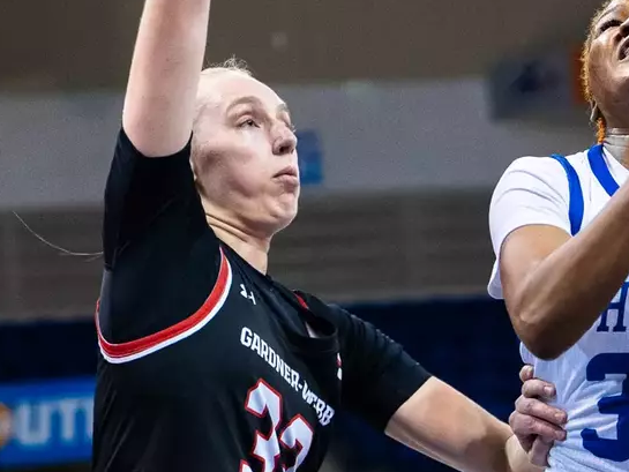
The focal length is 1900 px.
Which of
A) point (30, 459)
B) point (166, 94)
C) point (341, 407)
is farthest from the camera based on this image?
point (30, 459)

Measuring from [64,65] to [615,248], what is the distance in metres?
16.1

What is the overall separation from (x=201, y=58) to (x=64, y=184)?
15.3 meters

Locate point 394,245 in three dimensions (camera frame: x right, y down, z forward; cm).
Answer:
(82, 9, 1963)

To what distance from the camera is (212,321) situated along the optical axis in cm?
340

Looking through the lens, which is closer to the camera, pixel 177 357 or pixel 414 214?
pixel 177 357

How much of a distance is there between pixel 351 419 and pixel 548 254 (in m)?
14.3

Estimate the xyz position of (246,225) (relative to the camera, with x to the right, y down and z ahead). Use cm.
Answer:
(-13, -2, 376)

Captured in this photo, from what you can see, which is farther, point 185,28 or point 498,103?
point 498,103

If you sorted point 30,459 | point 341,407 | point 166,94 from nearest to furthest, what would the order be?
point 166,94 → point 341,407 → point 30,459

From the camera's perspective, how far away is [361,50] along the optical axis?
19421 mm

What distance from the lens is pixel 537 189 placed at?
3502 millimetres

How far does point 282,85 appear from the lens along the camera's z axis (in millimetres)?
19133

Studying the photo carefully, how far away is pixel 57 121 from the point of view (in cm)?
1855

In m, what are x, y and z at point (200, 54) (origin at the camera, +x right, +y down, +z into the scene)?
(-0.19, -0.31, 3.33)

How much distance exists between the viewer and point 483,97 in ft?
64.0

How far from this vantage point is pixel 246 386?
3422mm

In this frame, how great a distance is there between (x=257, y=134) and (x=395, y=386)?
1.98 ft

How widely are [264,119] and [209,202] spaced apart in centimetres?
20

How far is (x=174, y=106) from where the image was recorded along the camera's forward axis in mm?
3232

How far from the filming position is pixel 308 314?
12.3 feet

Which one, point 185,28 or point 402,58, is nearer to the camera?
point 185,28

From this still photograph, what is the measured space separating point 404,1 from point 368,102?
1191mm
